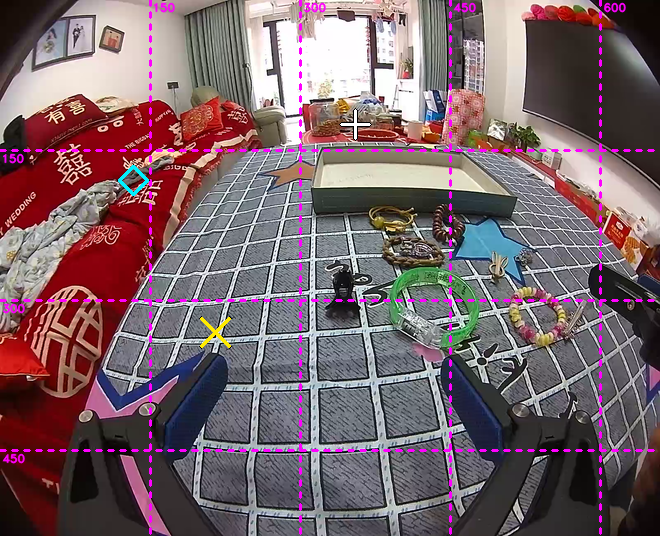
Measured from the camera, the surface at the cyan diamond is 35.5 inches away.
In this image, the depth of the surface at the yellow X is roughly 7.6 inches.
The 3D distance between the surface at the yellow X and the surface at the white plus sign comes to 56.3 inches.
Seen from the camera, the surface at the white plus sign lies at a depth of 49.1 inches.
